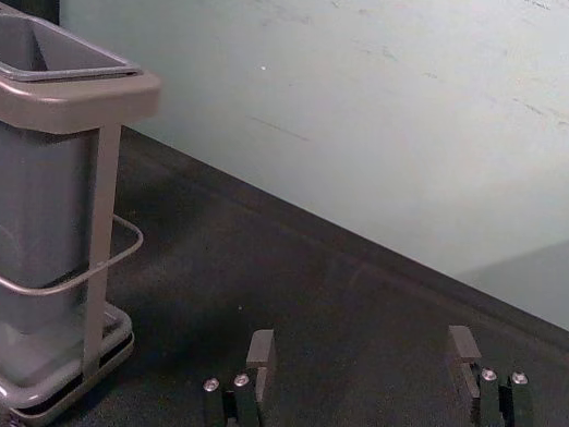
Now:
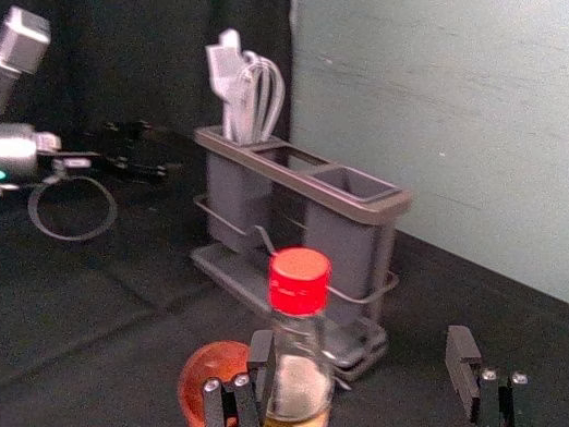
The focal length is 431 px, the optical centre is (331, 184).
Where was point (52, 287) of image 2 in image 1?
out of view
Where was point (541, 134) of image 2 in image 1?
[376, 53]
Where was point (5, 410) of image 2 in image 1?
out of view
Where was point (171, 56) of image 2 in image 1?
out of view
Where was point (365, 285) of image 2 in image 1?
[70, 257]
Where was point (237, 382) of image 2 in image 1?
on the gripper
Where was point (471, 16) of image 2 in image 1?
out of view
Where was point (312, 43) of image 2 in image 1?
out of view
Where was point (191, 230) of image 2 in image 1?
out of view
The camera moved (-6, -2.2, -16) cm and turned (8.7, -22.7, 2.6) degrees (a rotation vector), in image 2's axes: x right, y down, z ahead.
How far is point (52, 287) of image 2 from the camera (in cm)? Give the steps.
In image 1: out of view, so can't triangulate
Estimated depth ≈ 43.6 cm
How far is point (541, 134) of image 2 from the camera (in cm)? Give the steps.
In image 1: (376, 53)
Lens distortion: small
Without the rotation = (376, 53) rotated by (-8.7, 22.7, -2.6) degrees = (556, 105)
Parallax in y = 105 - 134 = -29 px
Pixels from centre = 105 - 184 = -79 px
Depth = (focal length · move down - pixels from centre · move ahead) / parallax = (431 · (-2.2) - (-79) · (-16)) / (-29) = (-948.2 - 1264) / (-29) = -2212.2 / (-29) = 76.3 cm
